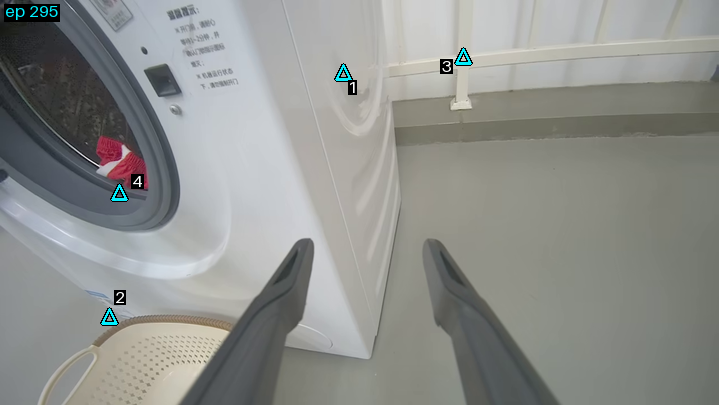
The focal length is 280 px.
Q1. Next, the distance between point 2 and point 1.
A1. 0.792 m

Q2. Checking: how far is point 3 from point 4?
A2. 0.924 m

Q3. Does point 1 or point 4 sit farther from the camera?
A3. point 4

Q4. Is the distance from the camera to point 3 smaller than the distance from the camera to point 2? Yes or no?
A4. no

